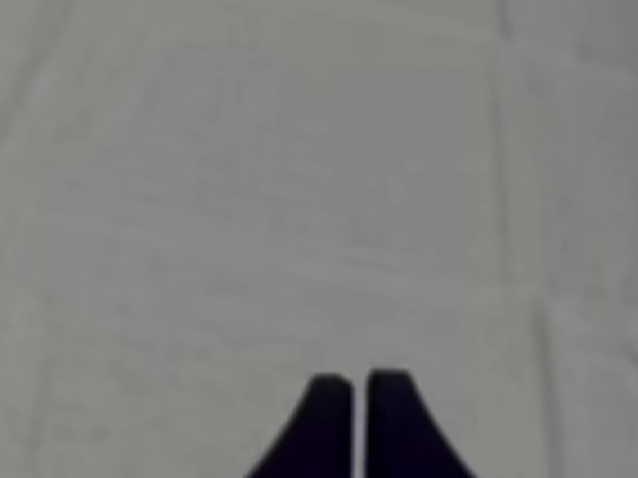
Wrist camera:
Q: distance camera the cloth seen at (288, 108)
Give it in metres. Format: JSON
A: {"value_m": 0.401}
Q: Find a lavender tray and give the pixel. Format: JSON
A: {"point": null}
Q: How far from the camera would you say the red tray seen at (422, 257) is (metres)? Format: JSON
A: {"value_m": null}
